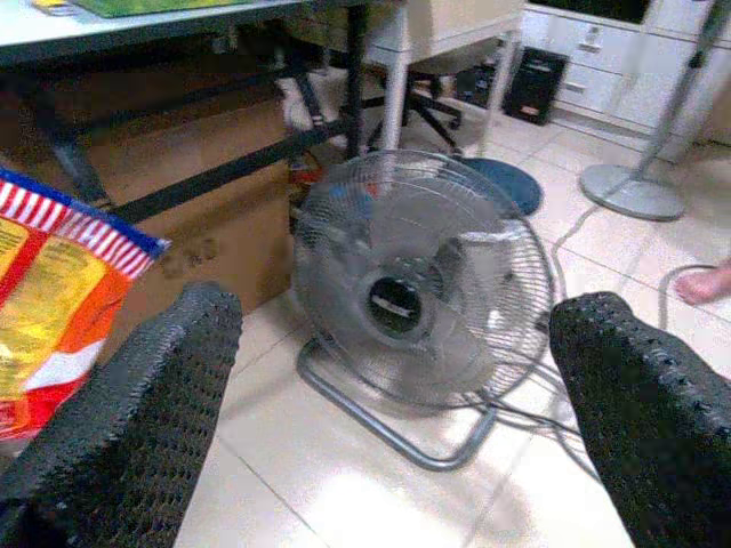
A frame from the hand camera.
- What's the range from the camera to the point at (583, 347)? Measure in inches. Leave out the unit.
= 3.5
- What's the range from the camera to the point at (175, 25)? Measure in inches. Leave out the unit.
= 20.6
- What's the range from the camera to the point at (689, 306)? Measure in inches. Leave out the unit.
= 52.6
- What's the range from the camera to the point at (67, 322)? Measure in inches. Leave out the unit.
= 9.9
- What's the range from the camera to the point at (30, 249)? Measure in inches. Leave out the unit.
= 9.1
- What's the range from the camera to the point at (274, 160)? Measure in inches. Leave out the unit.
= 31.6
